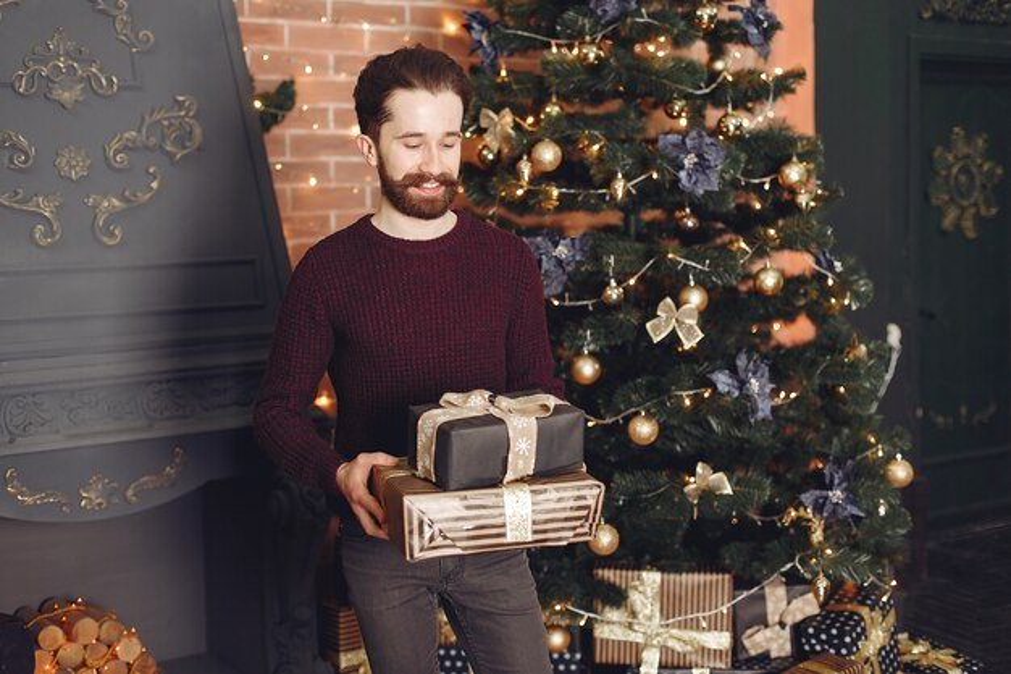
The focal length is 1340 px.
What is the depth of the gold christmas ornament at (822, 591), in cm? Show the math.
Edge pixels: (823, 573), (819, 606)
True span ~ 8.6 cm
Span in the image = sqrt((823 - 819)**2 + (606 - 573)**2) = 33 px
Depth = focal length * true span / span in the image = 1340 * 8.6 / 33 = 349.2 cm
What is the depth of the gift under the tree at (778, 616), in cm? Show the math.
Edge pixels: (734, 611), (819, 611)
True span ~ 22.5 cm
Span in the image = 819 - 734 = 85 px
Depth = focal length * true span / span in the image = 1340 * 22.5 / 85 = 354.7 cm
